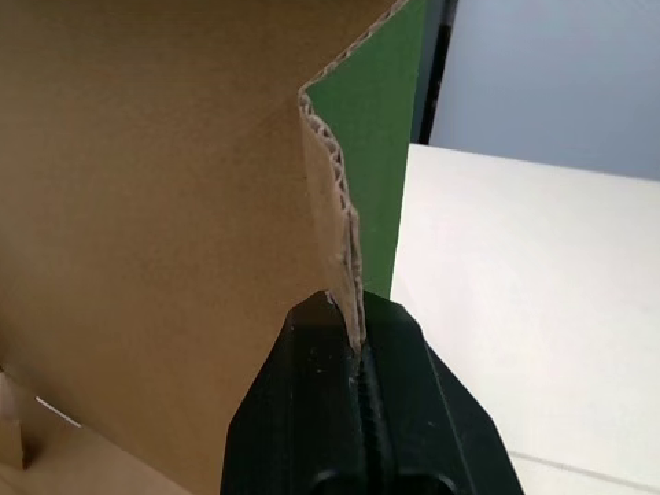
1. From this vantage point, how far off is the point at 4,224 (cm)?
Estimated at 19.7 centimeters.
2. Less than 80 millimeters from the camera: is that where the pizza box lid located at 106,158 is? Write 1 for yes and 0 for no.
0
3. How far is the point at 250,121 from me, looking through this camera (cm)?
Looks like 11.4 centimeters.
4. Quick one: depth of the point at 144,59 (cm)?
Its depth is about 12.1 centimeters.
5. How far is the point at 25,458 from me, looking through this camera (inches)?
I'd estimate 10.6 inches.
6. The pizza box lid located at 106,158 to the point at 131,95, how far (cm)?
It's about 2.4 centimeters.
